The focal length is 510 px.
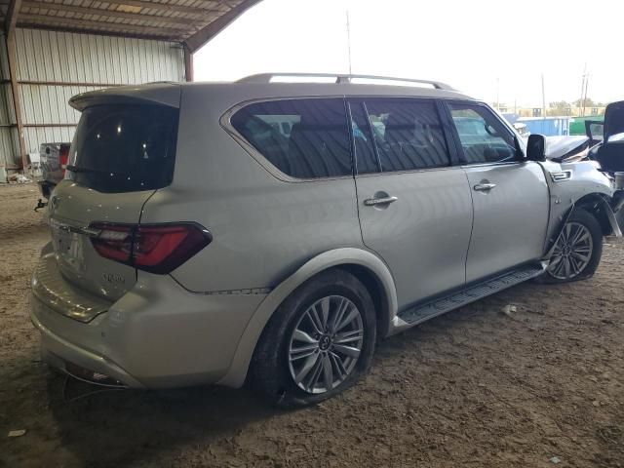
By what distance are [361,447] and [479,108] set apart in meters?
2.59

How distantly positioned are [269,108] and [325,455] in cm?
171

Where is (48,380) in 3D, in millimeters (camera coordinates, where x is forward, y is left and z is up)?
(3148, 1624, -904)

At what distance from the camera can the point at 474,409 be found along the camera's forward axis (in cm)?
272

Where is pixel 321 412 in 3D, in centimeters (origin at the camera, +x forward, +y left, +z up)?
(274, -5, -96)

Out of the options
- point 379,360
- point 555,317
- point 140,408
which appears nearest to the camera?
point 140,408

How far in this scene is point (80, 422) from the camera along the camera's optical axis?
8.83 ft

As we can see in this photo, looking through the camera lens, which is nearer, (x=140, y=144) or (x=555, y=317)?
(x=140, y=144)

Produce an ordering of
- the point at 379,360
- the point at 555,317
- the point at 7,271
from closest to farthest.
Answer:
the point at 379,360 → the point at 555,317 → the point at 7,271

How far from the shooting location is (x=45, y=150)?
27.0 feet

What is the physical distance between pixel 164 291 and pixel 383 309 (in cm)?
137

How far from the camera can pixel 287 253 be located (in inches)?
98.1

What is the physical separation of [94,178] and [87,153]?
23 cm

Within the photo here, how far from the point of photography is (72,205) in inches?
99.5

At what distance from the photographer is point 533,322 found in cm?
388

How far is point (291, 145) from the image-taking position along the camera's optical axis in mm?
2662

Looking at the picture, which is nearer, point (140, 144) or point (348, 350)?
point (140, 144)

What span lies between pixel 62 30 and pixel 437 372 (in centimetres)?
2001

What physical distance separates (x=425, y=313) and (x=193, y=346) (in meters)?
1.58

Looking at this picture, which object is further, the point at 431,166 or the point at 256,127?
the point at 431,166

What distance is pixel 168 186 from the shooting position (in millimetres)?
2262

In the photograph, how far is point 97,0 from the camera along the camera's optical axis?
1616cm

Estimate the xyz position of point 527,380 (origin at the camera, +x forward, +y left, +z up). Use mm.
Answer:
(2998, -1267, -861)
